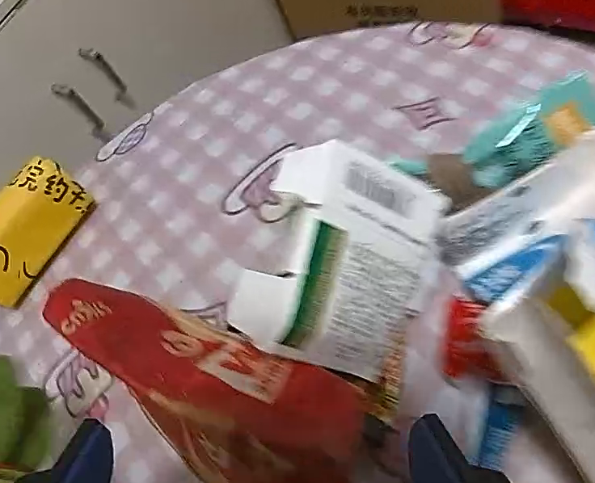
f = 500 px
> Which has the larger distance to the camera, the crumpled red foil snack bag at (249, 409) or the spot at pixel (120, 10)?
The spot at pixel (120, 10).
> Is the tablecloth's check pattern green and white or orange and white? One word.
Neither
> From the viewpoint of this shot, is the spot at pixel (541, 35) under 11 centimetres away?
Nope.
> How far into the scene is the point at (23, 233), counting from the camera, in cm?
26.8 centimetres.
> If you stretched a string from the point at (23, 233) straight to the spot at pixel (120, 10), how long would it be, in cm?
50.9 centimetres.
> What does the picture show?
A gripper's view of a table with a checked cloth, holding a red bag, an open white box, a yellow item and other packages.
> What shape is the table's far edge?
Curved, like a round table
